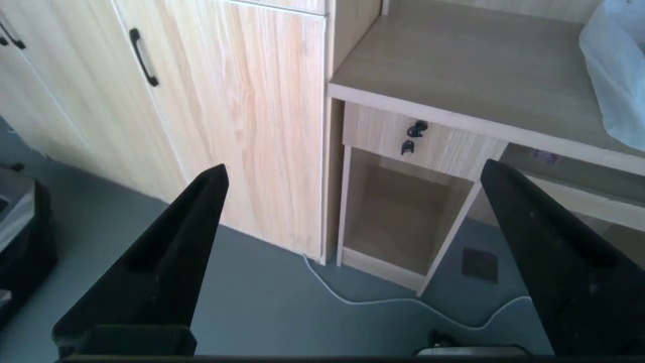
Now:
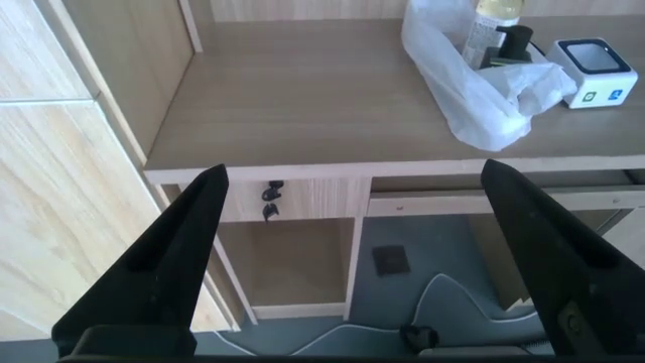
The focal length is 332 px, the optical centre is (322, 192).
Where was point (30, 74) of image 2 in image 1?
out of view
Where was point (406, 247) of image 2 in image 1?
[500, 261]
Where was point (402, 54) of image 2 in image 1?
[573, 55]
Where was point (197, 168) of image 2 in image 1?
[367, 91]
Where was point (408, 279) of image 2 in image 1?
[491, 289]
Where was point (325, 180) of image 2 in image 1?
[463, 136]
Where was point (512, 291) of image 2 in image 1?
hidden
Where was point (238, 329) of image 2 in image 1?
[323, 263]
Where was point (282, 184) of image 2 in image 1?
[426, 127]
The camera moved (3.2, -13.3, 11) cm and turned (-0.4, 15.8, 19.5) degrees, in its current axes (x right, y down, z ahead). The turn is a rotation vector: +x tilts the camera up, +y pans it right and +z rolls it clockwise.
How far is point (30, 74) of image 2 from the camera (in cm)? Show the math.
In image 1: out of view, so can't triangulate
Depth: about 33.4 cm
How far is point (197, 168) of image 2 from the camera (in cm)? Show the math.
In image 1: (367, 91)
Lens distortion: small
Corrected for the turn = (367, 91) rotated by (0.4, -15.8, -19.5) degrees = (239, 93)
Shift in y = 93 - 168 = -75 px
Pixels from centre = 93 - 192 = -99 px
Depth = (focal length * move down - pixels from centre * move ahead) / shift = (332 * (-13.3) - (-99) * 11) / (-75) = (-4415.6 - (-1089)) / (-75) = -3326.6 / (-75) = 44.4 cm
